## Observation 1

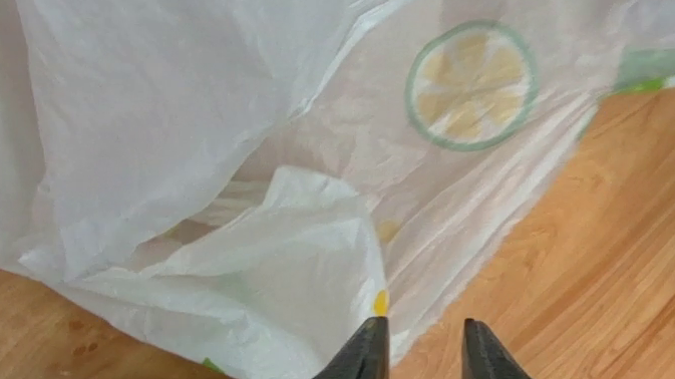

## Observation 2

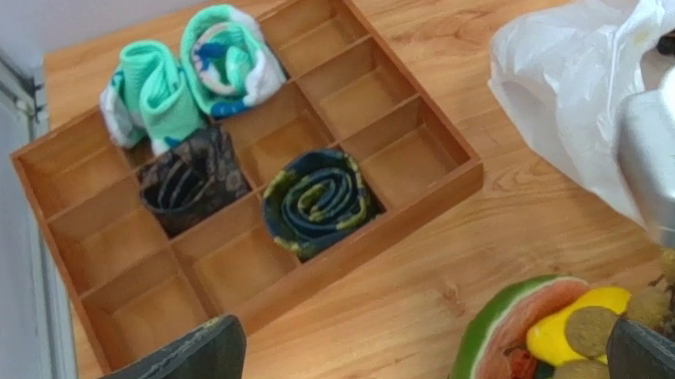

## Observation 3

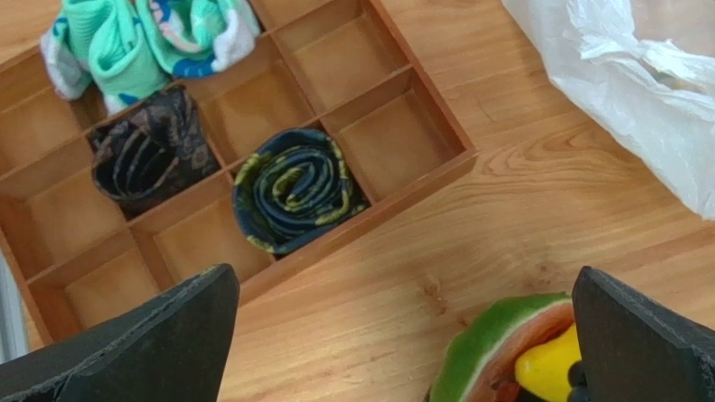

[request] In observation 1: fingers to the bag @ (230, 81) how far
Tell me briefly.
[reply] Around 10.4 cm to the bag @ (230, 81).
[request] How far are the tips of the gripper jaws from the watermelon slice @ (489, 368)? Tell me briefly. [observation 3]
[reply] It's 27.6 cm.
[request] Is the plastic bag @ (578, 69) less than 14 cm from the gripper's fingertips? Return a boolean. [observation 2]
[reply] false
